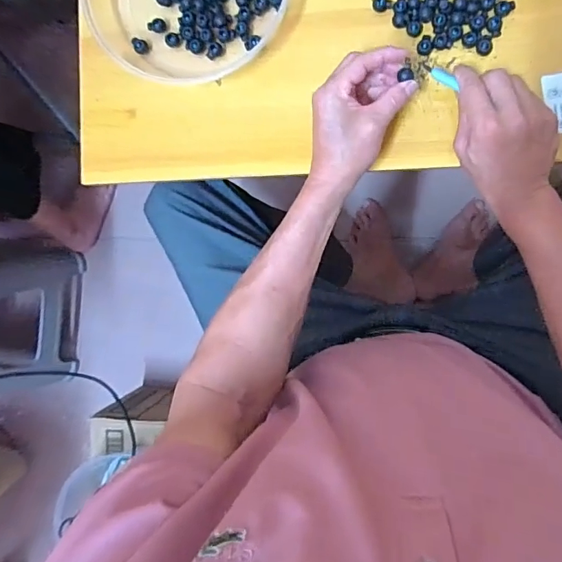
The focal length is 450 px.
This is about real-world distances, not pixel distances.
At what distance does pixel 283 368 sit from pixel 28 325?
0.79 metres

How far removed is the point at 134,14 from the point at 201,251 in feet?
0.98

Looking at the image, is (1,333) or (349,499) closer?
(349,499)

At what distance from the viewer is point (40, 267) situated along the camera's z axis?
1028 mm

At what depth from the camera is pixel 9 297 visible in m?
0.97

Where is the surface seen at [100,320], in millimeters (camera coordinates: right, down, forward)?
(-436, 87, 1194)

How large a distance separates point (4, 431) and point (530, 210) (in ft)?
4.03

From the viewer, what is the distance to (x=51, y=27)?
2.897 ft

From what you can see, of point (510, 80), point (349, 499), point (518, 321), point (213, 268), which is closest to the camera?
point (349, 499)

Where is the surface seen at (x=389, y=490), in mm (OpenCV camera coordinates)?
(62, 115, 263)

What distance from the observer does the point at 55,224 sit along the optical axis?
3.349ft

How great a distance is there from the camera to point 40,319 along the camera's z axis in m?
1.04

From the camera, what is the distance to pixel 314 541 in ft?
0.78

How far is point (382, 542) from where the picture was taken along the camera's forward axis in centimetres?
23.2

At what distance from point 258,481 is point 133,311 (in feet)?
3.33

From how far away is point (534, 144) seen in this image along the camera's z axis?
36.3cm

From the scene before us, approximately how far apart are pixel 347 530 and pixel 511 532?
3.33 inches

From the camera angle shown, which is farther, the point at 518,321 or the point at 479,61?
the point at 518,321

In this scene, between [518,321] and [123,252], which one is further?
[123,252]

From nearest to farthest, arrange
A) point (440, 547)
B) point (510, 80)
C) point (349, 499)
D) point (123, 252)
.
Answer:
point (440, 547) → point (349, 499) → point (510, 80) → point (123, 252)

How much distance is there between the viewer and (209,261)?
638 millimetres

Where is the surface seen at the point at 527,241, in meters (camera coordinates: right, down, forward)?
(0.226, -0.036, 0.389)

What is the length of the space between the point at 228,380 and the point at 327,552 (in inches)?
7.46
